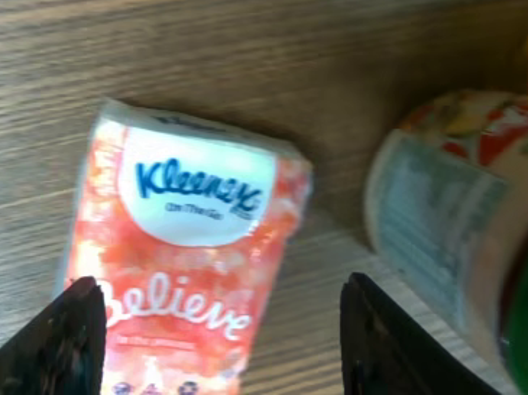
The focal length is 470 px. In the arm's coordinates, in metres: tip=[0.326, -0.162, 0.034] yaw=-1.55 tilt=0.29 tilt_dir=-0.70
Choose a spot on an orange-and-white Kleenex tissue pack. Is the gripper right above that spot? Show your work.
Orange-and-white Kleenex tissue pack: pixel (194, 185)
Going straight down, the gripper lands at: (202, 239)
Gap right in the picture ≈ -0.002 m
Gap up in the picture ≈ 0.015 m
Picture right, in the arm's axes = (cos(yaw), sin(yaw)) = (cos(-1.55), sin(-1.55)) = (0.021, -1.000)
Picture up, in the arm's axes = (-sin(yaw), cos(yaw)) = (1.000, 0.021)
Move = gap right × picture right + gap up × picture up = -0.002 × (0.021, -1.000) + 0.015 × (1.000, 0.021) = (0.015, 0.002) m
Goal = tip + move = (0.326, -0.162) + (0.015, 0.002) = (0.341, -0.160) m
Distance to move = √(0.015² + 0.002²) = 0.015 m
Lined up (within 0.02 m)? 0.015 < 0.02, so yes
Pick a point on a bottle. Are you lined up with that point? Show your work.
Bottle: pixel (525, 206)
Going straight down, the gripper lands at: (202, 239)
Gap right in the picture ≈ 0.058 m
Gap up in the picture ≈ 0.021 m
Picture right, in the arm's axes = (cos(yaw), sin(yaw)) = (cos(-1.55), sin(-1.55)) = (0.021, -1.000)
Picture up, in the arm's axes = (-sin(yaw), cos(yaw)) = (1.000, 0.021)
Move = gap right × picture right + gap up × picture up = 0.058 × (0.021, -1.000) + 0.021 × (1.000, 0.021) = (0.022, -0.058) m
Goal = tip + move = (0.326, -0.162) + (0.022, -0.058) = (0.348, -0.220) m
Distance to move = √(0.022² + (-0.058)²) = 0.062 m
Lined up (within 0.02 m)? 0.062 ≥ 0.02, so no
